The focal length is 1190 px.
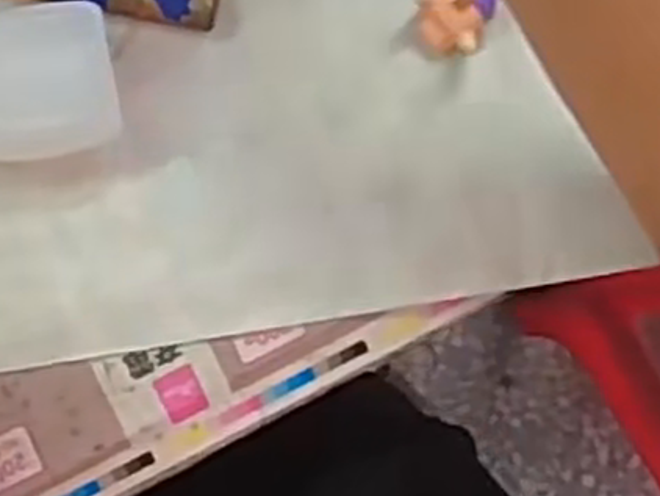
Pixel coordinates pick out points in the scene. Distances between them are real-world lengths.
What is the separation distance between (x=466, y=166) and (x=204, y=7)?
101 mm

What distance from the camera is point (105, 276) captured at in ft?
1.257

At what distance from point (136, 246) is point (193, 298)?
0.025m

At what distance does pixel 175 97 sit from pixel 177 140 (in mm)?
14

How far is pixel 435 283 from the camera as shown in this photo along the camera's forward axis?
0.400m

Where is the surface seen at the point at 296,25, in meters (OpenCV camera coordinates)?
(-0.012, -0.073, 0.402)

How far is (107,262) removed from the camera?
0.383 metres

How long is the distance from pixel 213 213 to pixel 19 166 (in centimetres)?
6.4

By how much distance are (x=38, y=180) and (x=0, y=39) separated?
46 mm

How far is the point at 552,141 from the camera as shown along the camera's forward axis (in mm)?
404

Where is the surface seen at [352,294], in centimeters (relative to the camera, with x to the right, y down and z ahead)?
(0.7, 1.6, 39.7)

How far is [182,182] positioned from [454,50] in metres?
0.099

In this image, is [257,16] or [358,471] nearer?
[257,16]

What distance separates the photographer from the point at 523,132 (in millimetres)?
405

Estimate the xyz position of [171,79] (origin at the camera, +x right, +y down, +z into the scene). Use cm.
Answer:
(-5.2, -5.5, 39.4)

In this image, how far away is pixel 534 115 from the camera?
404 millimetres

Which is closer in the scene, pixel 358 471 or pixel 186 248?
pixel 186 248

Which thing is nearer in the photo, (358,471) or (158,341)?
(158,341)

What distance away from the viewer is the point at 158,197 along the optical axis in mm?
389

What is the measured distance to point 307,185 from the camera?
0.397 m

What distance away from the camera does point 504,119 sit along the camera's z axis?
0.405 meters
